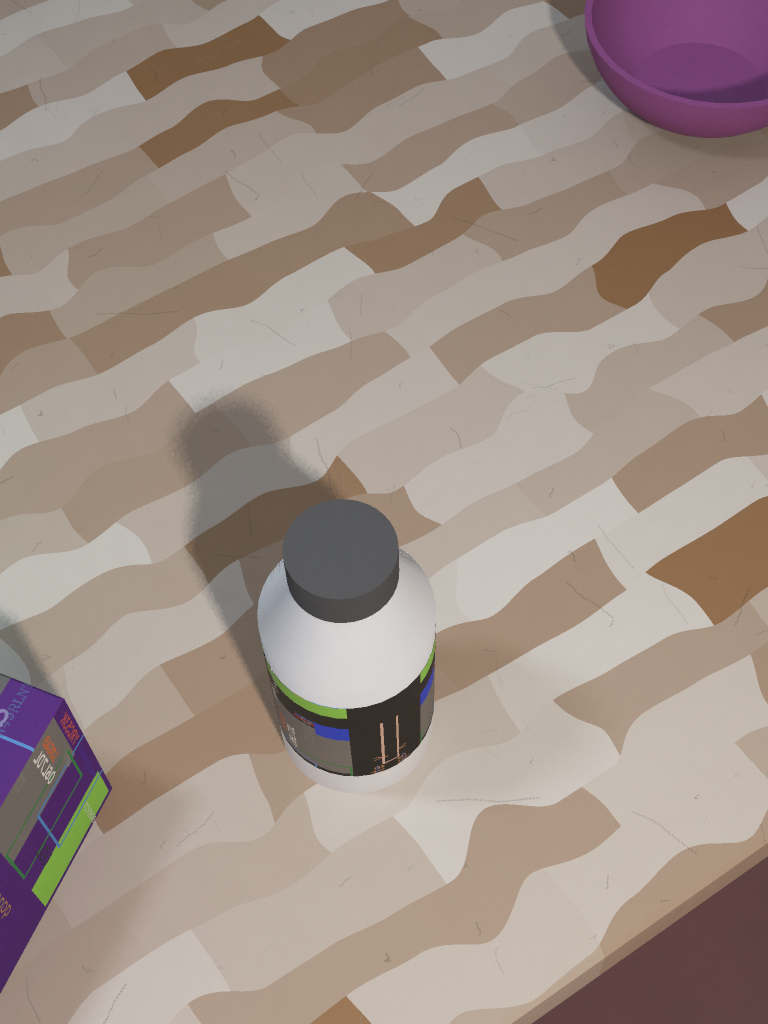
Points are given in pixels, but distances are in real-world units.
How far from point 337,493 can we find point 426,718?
108 mm

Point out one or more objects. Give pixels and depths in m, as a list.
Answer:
- bottle (350,648): 0.357 m

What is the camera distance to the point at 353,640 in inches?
14.01

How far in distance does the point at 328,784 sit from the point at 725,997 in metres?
0.955

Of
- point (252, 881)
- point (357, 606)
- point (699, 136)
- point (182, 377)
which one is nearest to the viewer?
point (357, 606)

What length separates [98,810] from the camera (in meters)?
0.426

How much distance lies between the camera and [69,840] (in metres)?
0.411

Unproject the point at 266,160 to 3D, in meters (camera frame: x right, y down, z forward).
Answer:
(-0.050, -0.151, 0.581)

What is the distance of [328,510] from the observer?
354 millimetres

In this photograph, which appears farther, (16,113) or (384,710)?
(16,113)

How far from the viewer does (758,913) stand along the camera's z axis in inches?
50.62

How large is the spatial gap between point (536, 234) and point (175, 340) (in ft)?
0.504

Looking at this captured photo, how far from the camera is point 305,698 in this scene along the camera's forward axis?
37.4 cm

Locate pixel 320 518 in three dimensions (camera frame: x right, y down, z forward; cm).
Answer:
(-1.7, 0.2, 35.3)

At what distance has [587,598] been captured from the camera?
1.524 ft

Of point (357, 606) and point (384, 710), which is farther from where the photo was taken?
point (384, 710)

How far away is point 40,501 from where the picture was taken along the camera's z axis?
0.491m

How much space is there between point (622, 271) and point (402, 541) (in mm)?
154
